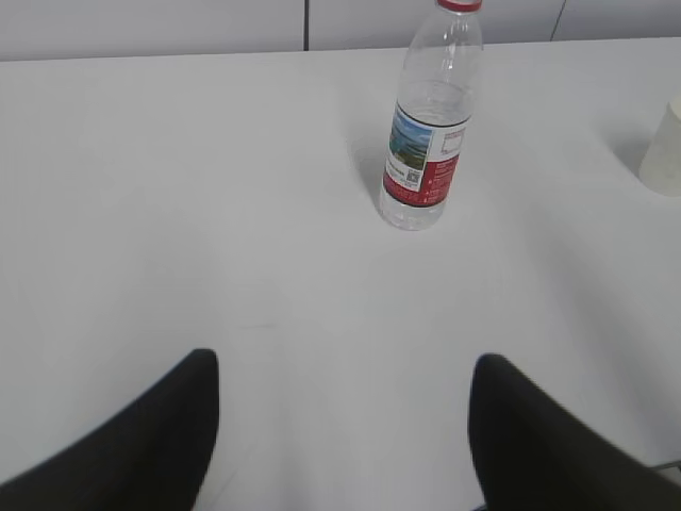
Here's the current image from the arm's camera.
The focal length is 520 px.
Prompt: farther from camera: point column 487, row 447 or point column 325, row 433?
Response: Point column 325, row 433.

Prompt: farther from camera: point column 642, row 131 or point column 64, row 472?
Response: Point column 642, row 131.

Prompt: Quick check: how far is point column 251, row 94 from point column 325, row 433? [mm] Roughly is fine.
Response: 435 mm.

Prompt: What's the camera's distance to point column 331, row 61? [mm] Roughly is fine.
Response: 713 mm.

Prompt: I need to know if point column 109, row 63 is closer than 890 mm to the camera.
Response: Yes.

